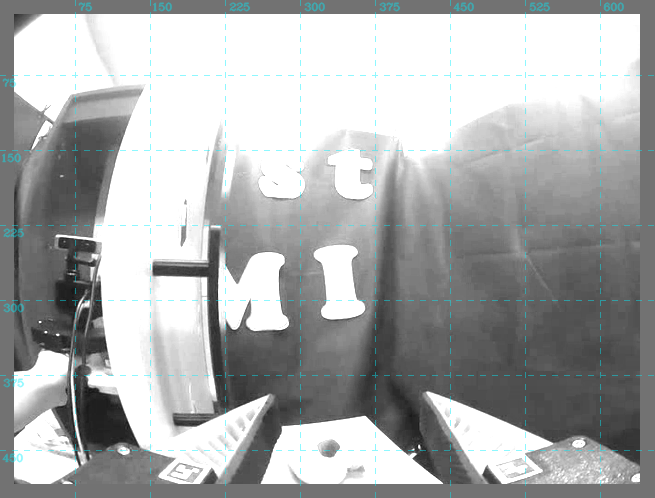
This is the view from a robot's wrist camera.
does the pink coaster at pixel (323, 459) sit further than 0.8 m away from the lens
No.
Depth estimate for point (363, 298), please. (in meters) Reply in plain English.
About 1.01 m from the camera.
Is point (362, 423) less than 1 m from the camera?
Yes.
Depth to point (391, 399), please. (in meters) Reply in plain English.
It's 0.95 m away.
